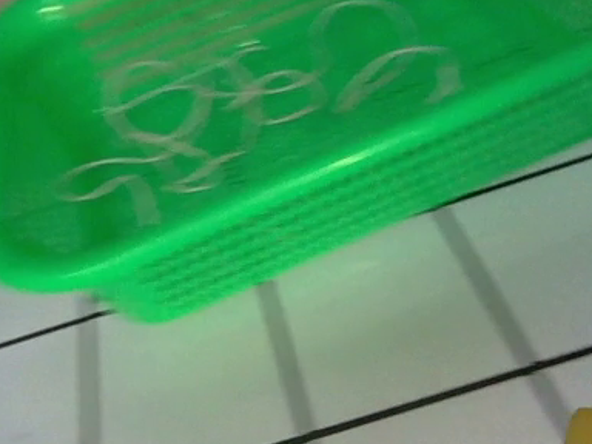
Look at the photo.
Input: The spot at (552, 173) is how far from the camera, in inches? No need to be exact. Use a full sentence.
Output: In this image, the depth of the spot at (552, 173) is roughly 13 inches.
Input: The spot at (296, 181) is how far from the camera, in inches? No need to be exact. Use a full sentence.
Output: In this image, the depth of the spot at (296, 181) is roughly 9 inches.
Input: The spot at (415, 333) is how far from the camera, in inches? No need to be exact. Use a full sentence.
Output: In this image, the depth of the spot at (415, 333) is roughly 11 inches.
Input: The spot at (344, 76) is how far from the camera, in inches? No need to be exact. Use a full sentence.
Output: In this image, the depth of the spot at (344, 76) is roughly 16 inches.
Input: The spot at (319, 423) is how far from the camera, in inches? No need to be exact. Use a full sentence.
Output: In this image, the depth of the spot at (319, 423) is roughly 10 inches.
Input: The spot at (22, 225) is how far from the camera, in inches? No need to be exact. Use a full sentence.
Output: In this image, the depth of the spot at (22, 225) is roughly 11 inches.
